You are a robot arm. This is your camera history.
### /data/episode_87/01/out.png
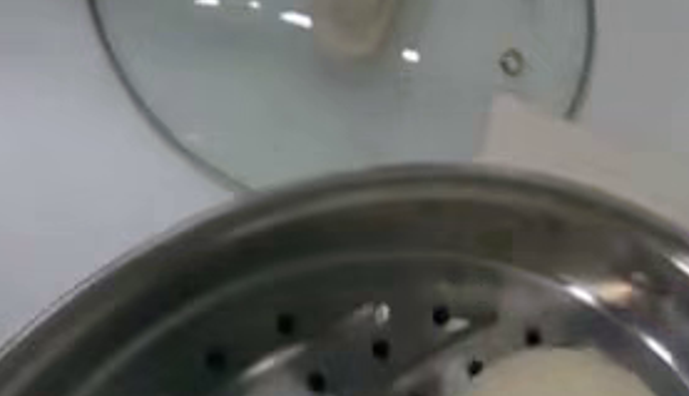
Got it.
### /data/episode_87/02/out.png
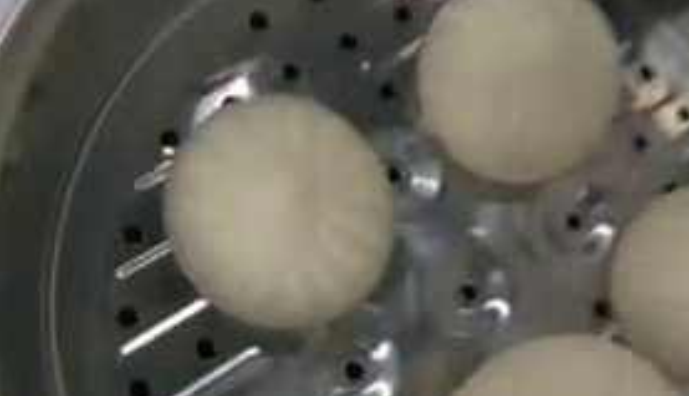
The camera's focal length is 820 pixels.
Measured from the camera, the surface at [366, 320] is two hundred ninety-nine millimetres away.
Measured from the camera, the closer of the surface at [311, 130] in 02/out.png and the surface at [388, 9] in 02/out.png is the surface at [311, 130] in 02/out.png.
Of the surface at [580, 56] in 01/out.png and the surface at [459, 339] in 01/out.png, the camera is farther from the surface at [580, 56] in 01/out.png.
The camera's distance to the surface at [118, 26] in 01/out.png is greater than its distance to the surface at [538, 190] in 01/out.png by two hundred twenty-five millimetres.
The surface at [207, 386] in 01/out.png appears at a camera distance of two hundred seventy-six millimetres.
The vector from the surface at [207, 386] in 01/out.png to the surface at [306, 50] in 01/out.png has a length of two hundred fifty-six millimetres.
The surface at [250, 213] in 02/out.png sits two hundred sixty-three millimetres from the camera.
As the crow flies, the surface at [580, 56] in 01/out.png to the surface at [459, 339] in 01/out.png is two hundred eighty-two millimetres.
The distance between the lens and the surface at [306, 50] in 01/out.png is four hundred eighty-seven millimetres.
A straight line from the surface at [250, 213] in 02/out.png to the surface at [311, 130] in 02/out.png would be thirty-four millimetres long.
